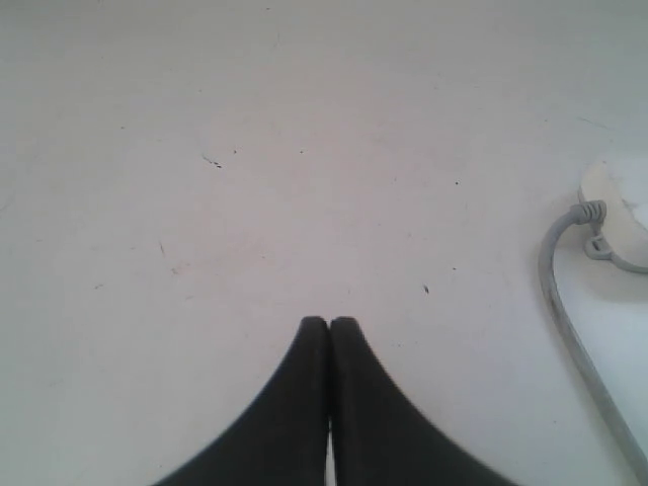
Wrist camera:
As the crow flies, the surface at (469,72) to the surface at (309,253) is 21.3 centimeters.
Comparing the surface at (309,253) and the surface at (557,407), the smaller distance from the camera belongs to the surface at (557,407).
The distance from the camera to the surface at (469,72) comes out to 38.3 centimeters.
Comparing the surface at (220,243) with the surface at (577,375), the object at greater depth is the surface at (220,243).
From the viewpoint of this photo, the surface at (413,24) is 42.7 centimeters away.
